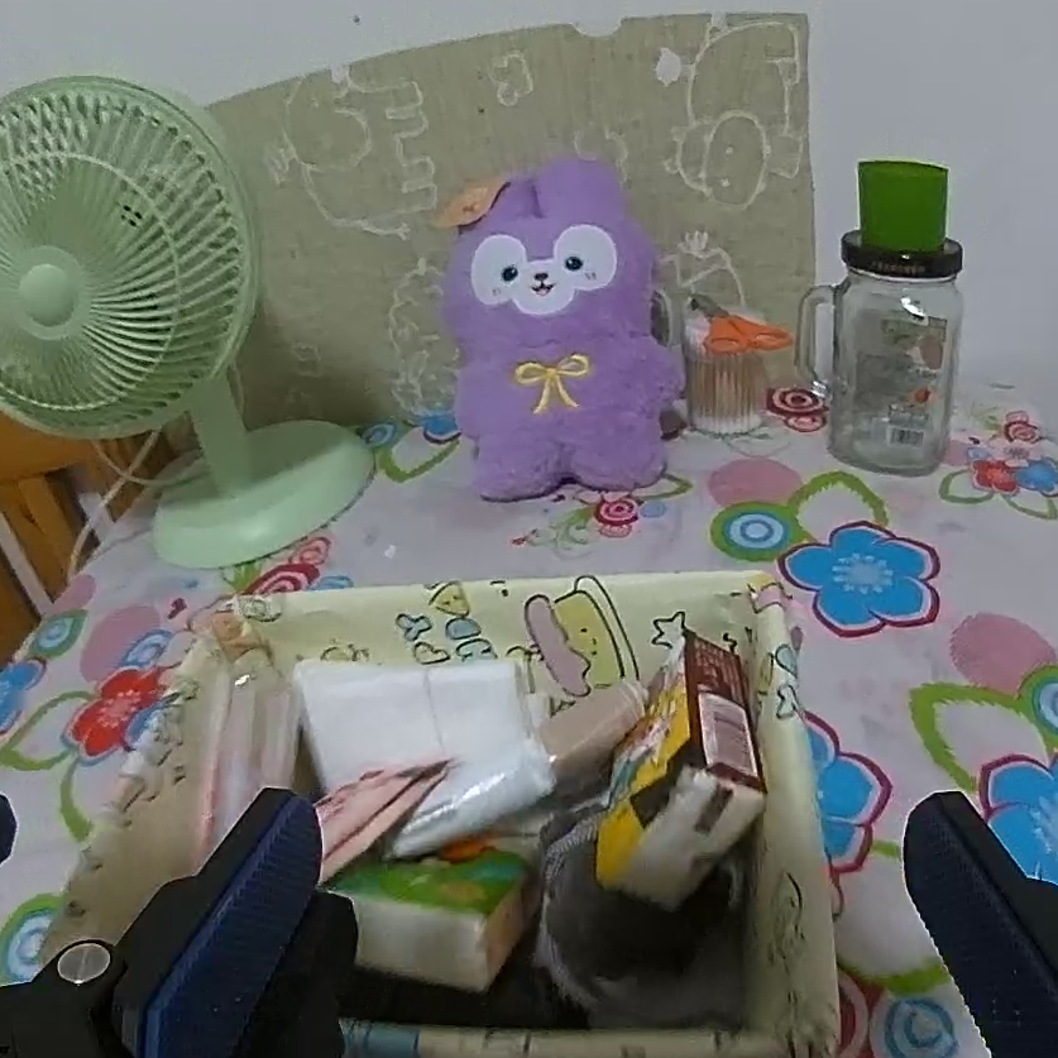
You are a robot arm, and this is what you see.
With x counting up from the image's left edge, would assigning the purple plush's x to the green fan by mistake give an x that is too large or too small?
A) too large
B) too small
A
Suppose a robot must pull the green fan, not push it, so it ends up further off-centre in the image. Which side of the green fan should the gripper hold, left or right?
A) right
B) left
B
